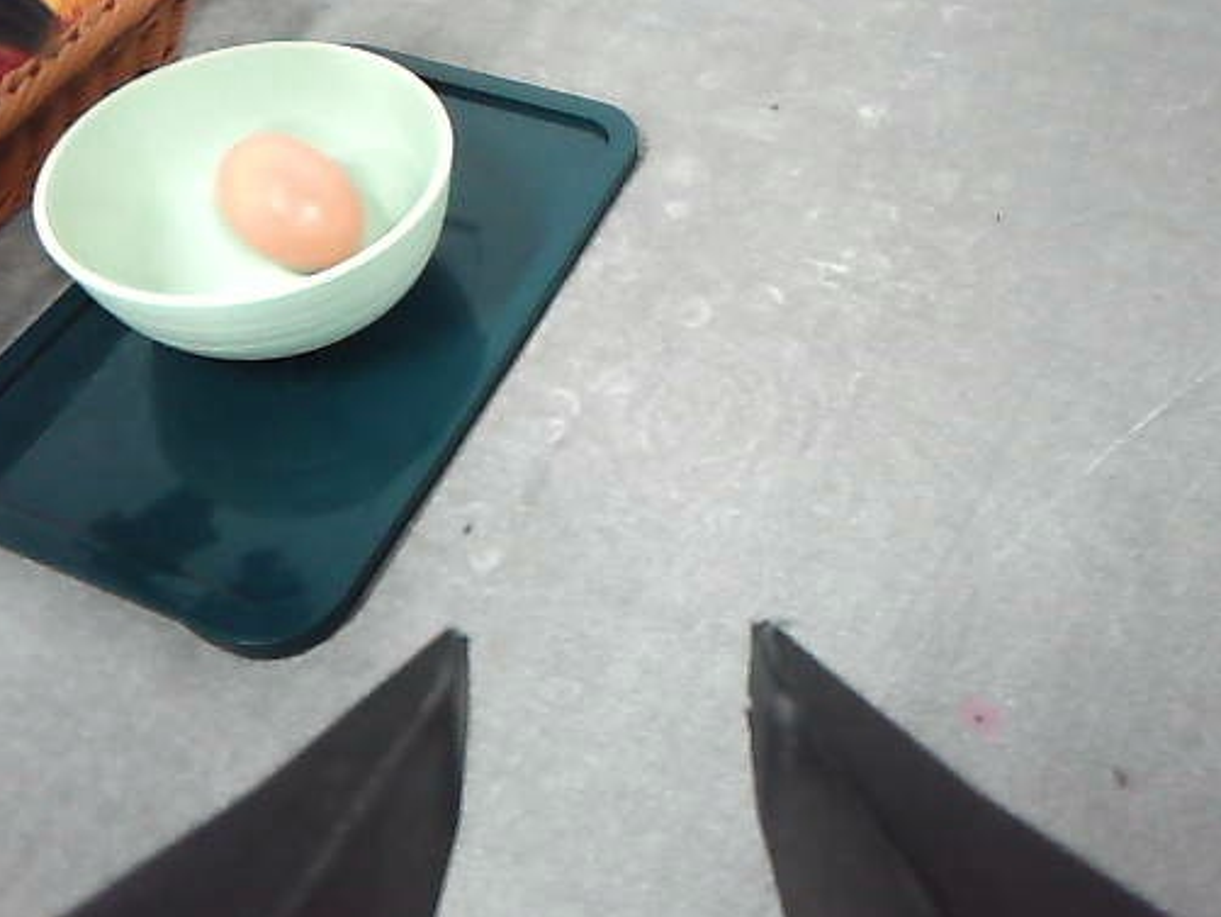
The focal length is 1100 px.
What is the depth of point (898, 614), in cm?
32.3
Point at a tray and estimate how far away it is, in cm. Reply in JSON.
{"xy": [234, 497], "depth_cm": 35.1}
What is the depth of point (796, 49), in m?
0.500
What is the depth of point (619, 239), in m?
0.425
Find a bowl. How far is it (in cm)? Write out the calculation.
Position in the image: (127, 217)
Edges: (35, 200), (446, 200)
Apparent size = 446 - 35 = 411 px
Physical size ≈ 13.2 cm
Distance from the camera = focal length · physical size / apparent size = 1100 · 13.2 / 411 = 35.3 cm
